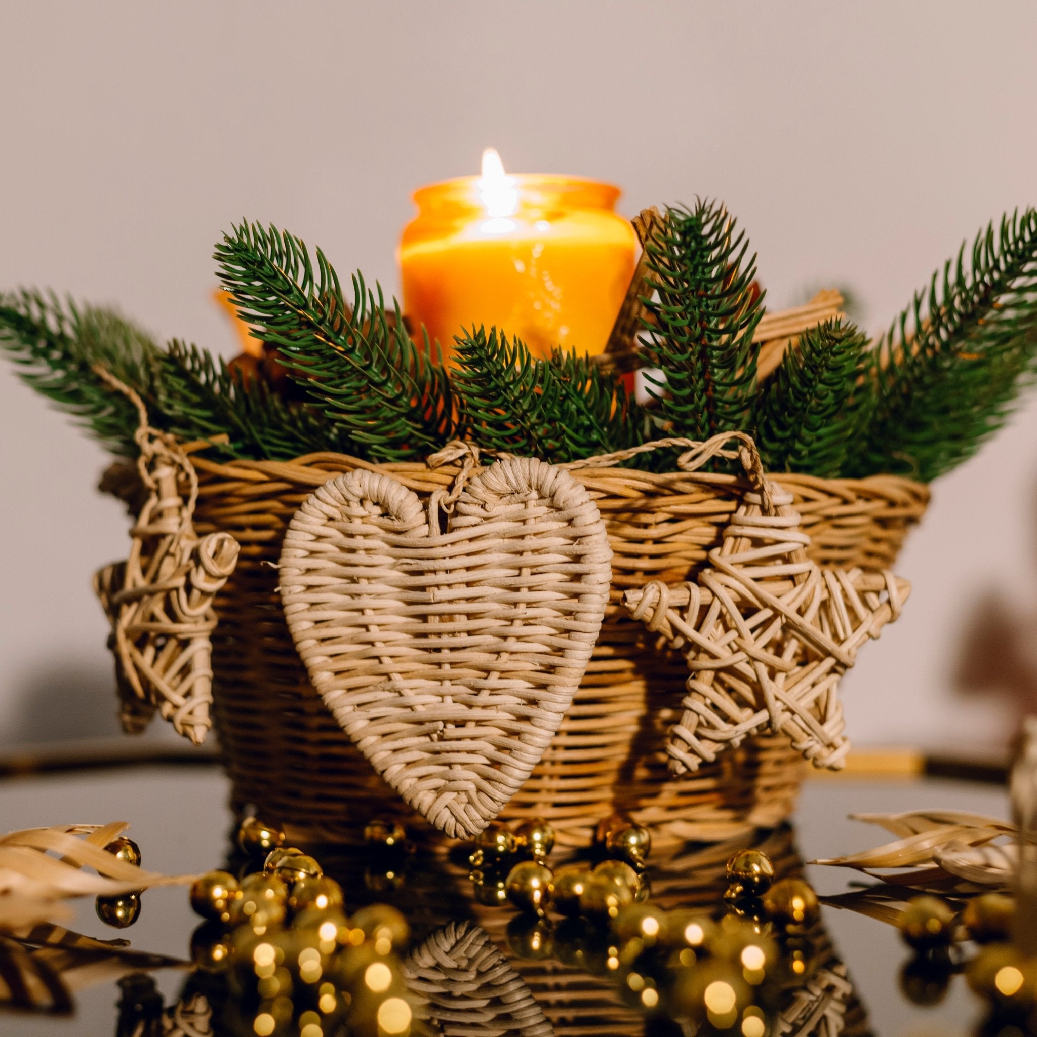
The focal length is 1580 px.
Compute the norm of the vector from the wicker basket located at x=606, y=702 to the woven heart ornament located at x=448, y=625. Round it. Tell me briefly.
=> roughly 7 cm
Compute the depth of the evergreen sprig located at x=338, y=343 in camera coordinates. Round it. Tell me briefly.
=> About 50 cm.
How far is it from the woven star ornament located at x=765, y=637 over to point x=830, y=622? Round it. Answer in a sentence.
=> They're about 3 cm apart.
